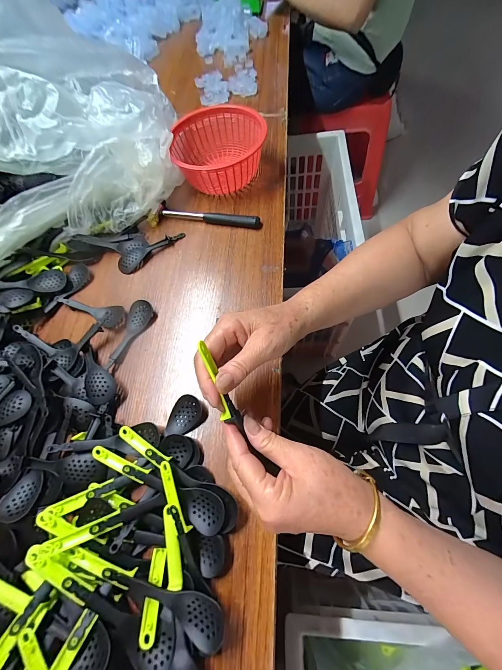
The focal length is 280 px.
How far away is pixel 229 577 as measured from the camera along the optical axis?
0.298 metres

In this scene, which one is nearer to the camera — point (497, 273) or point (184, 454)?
point (497, 273)

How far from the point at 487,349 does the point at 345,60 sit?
112.7 cm

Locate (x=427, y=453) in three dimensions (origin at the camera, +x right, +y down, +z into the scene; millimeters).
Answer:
(212, 144, 335)

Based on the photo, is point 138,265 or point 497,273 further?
point 138,265

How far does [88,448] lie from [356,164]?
140.2 cm

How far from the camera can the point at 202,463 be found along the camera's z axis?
0.345m

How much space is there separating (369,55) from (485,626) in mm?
1324

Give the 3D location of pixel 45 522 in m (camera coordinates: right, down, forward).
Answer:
(-0.219, 0.200, 0.298)

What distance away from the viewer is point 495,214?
0.724 feet

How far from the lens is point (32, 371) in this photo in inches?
15.67

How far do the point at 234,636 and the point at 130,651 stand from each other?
3.90 inches

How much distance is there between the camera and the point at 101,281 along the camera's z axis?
0.488 m

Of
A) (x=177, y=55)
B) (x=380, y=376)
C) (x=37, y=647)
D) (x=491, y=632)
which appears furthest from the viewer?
(x=177, y=55)

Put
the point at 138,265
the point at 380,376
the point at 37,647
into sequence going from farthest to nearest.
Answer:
the point at 138,265, the point at 380,376, the point at 37,647

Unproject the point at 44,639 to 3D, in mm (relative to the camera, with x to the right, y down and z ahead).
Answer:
(-203, 300, 274)

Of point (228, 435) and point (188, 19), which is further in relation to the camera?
point (188, 19)

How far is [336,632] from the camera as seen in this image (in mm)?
419

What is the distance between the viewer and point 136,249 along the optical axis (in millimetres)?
497

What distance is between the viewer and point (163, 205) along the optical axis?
53.2cm

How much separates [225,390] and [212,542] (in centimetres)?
19.0

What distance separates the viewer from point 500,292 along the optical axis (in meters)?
0.214

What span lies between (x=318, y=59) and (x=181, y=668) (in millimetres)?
1385
